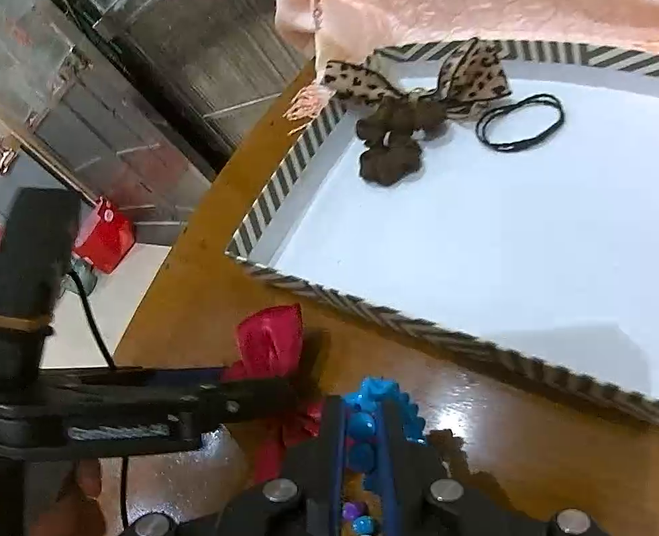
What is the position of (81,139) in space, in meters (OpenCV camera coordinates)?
(-1.294, -0.692, 1.795)

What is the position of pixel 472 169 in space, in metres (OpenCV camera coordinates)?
(0.090, -0.064, 0.247)

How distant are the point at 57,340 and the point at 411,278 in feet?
9.67

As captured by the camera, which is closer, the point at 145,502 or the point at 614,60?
the point at 614,60

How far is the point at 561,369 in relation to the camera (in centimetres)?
12.7

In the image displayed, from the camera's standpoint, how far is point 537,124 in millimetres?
240

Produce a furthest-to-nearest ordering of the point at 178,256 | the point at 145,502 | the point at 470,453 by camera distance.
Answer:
the point at 178,256 > the point at 145,502 > the point at 470,453

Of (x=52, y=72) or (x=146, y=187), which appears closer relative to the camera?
(x=52, y=72)

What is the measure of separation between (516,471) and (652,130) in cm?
22.2

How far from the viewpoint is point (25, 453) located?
10.0cm

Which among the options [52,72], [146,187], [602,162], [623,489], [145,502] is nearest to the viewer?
[623,489]

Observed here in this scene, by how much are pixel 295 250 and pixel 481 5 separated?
28.8cm

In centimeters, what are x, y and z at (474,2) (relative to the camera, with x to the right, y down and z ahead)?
(12.9, -25.3, 31.0)

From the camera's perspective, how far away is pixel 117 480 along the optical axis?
0.26 meters

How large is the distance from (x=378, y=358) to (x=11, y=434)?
0.577 ft

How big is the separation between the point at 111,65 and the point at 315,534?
139.4 centimetres

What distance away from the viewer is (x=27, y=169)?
2226 millimetres

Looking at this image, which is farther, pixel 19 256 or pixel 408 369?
pixel 408 369

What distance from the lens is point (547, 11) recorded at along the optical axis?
11.01 inches

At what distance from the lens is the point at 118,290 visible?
2.25 meters

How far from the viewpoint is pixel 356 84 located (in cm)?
29.5

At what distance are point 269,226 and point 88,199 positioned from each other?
9.403 feet

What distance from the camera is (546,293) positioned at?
0.18 meters
